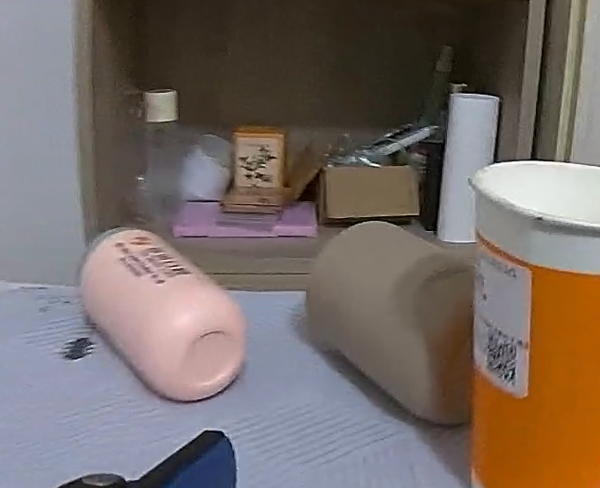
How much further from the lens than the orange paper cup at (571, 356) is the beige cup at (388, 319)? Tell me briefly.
My estimate is 103mm.
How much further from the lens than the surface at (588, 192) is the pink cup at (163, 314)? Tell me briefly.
My estimate is 75mm.
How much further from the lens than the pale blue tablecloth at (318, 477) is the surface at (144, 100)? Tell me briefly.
My estimate is 567mm.
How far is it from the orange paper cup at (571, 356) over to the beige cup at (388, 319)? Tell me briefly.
Estimated: 114mm.
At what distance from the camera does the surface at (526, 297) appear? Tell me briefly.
Maybe 213mm.
